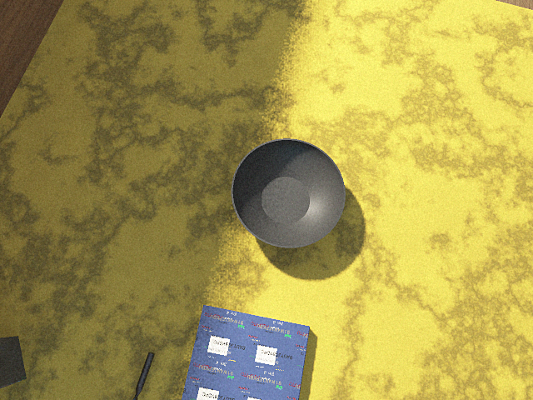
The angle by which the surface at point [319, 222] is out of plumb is 49°.
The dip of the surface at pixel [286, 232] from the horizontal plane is 36°.
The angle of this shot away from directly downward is 16°.
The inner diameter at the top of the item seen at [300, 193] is 0.144 m.
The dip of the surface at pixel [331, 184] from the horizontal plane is 48°.
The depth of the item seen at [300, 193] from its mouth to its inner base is 0.041 m.
